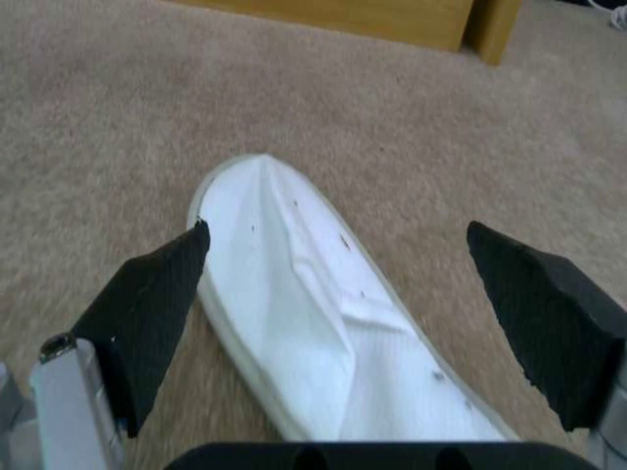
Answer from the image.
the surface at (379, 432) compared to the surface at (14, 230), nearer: the surface at (379, 432)
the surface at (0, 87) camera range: 301 mm
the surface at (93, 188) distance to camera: 245 mm
